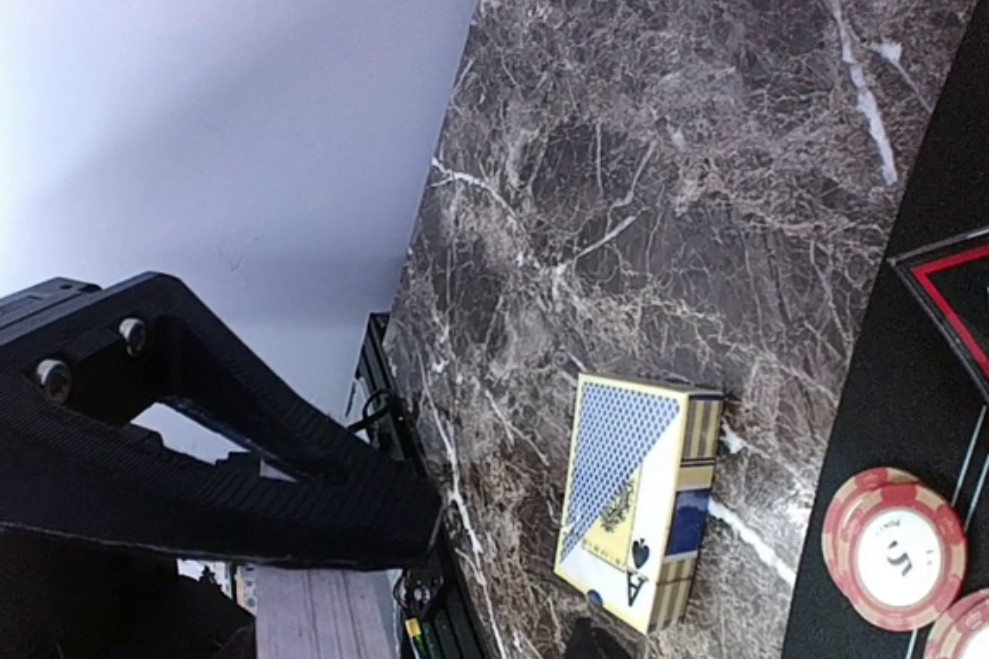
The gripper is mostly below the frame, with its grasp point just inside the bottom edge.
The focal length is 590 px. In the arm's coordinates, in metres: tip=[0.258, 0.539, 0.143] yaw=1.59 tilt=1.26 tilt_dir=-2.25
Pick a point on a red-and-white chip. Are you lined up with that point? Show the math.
Red-and-white chip: pixel (898, 554)
Spot straight below the gripper: (821, 564)
Error right in the image ≈ 0.029 m
Error up in the image ≈ 0.004 m
Image right, in the arm's axes = (cos(yaw), sin(yaw)) = (cos(1.59), sin(1.59)) = (-0.019, 1.000)
Image up, in the arm's axes = (-sin(yaw), cos(yaw)) = (-1.000, -0.019)
Move = error right * image right + error up * image up = 0.029 * (-0.019, 1.000) + 0.004 * (-1.000, -0.019) = (-0.005, 0.029) m
Target = tip + move = (0.258, 0.539) + (-0.005, 0.029) = (0.253, 0.568) m
Distance to move = sqrt((-0.005)^2 + 0.029^2) = 0.029 m
Lined up (within 0.02 m)? 0.029 >= 0.02, so no
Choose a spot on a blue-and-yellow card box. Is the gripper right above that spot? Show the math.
Blue-and-yellow card box: pixel (641, 468)
Spot straight below the gripper: (821, 564)
Error right in the image ≈ -0.065 m
Error up in the image ≈ 0.034 m
Image right, in the arm's axes = (cos(yaw), sin(yaw)) = (cos(1.59), sin(1.59)) = (-0.019, 1.000)
Image up, in the arm's axes = (-sin(yaw), cos(yaw)) = (-1.000, -0.019)
Move = error right * image right + error up * image up = -0.065 * (-0.019, 1.000) + 0.034 * (-1.000, -0.019) = (-0.033, -0.066) m
Target = tip + move = (0.258, 0.539) + (-0.033, -0.066) = (0.225, 0.473) m
Distance to move = sqrt((-0.033)^2 + (-0.066)^2) = 0.074 m
Lined up (within 0.02 m)? 0.074 >= 0.02, so no
